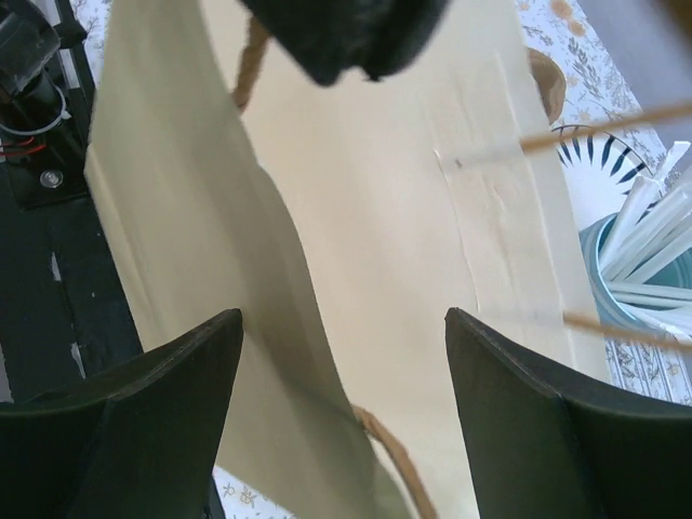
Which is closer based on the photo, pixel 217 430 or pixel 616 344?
pixel 217 430

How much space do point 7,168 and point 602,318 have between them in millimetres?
561

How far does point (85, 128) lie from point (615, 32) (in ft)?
2.439

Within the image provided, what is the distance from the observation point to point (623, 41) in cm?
63.6

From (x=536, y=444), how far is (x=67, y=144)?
49.2 centimetres

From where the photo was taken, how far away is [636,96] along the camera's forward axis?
2.071 feet

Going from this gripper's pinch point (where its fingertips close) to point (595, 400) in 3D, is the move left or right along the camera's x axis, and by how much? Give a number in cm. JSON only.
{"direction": "right", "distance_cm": 4.3}

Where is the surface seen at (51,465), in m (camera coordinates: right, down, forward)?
(-0.039, 0.027, 0.056)

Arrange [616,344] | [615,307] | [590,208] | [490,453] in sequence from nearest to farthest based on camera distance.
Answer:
[490,453]
[615,307]
[616,344]
[590,208]

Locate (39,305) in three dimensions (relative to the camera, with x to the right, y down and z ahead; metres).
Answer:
(-0.279, 0.037, 0.381)

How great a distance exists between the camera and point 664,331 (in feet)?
0.999

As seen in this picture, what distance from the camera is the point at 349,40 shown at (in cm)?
4.6

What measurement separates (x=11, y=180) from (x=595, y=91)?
28.89 inches

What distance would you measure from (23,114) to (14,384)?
244mm

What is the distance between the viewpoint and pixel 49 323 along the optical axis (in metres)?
0.378

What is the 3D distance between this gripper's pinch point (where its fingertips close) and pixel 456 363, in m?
0.041

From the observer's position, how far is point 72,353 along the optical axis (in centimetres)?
37.6

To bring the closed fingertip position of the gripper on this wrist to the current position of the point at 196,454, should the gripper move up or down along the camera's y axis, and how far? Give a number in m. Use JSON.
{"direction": "down", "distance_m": 0.028}

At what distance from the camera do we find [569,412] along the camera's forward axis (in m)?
0.067

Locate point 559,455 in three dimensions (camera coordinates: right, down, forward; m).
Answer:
(0.035, 0.032, 0.070)

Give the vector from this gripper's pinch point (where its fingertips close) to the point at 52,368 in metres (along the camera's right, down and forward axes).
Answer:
(-0.257, 0.072, 0.220)

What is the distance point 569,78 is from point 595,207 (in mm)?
207

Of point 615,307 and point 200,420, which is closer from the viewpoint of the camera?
point 200,420

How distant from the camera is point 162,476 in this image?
8.7 centimetres

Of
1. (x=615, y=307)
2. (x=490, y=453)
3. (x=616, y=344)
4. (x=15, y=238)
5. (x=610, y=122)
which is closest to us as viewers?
(x=490, y=453)

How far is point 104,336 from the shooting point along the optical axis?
0.385m

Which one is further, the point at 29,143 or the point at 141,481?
the point at 29,143
